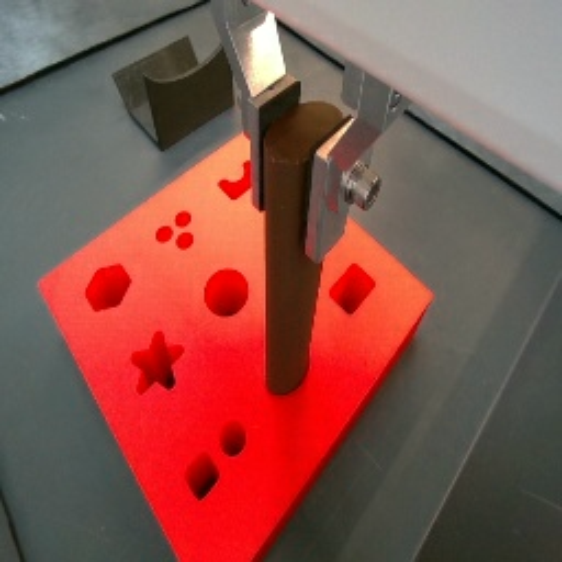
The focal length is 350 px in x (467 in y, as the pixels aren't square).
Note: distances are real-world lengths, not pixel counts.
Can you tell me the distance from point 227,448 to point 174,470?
1.48 inches

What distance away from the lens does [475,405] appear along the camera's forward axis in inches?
11.14

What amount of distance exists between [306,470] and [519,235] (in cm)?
31.9

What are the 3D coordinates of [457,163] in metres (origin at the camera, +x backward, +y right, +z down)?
(-0.424, 0.228, -0.112)

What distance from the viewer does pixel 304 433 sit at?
0.222 metres

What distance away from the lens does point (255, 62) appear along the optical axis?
0.385 feet

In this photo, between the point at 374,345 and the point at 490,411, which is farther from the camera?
the point at 490,411

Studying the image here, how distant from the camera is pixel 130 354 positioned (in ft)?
0.803

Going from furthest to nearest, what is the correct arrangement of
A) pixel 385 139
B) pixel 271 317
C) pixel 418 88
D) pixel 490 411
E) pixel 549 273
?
1. pixel 385 139
2. pixel 549 273
3. pixel 490 411
4. pixel 271 317
5. pixel 418 88

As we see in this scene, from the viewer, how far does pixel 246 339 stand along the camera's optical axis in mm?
252

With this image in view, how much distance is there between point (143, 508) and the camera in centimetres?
24.4

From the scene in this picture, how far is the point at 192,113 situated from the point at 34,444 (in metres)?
0.315

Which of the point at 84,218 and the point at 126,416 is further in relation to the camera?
the point at 84,218

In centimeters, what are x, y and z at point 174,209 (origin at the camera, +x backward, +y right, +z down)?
(-31.0, -9.0, -5.0)

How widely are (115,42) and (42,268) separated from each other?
0.348 meters

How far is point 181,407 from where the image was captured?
0.747 ft

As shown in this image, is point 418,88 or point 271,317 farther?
point 271,317

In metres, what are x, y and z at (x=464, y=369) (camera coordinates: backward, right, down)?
(-0.297, 0.165, 0.056)

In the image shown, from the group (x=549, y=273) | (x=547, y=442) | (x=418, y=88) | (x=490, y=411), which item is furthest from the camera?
(x=549, y=273)

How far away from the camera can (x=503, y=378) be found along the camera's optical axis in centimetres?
29.4

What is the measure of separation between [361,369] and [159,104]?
317 millimetres

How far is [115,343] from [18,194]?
0.818 feet

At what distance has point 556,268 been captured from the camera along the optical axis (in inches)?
13.79
